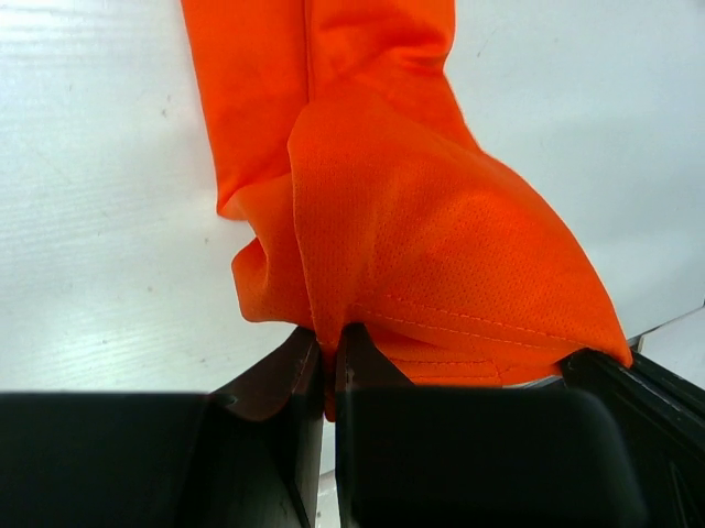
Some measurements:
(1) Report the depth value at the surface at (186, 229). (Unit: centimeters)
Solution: 23.0
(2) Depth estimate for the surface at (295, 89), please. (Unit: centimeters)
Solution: 23.2
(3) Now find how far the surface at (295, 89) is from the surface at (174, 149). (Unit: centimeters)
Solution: 7.1
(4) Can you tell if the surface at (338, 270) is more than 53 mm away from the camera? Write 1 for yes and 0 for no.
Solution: 1
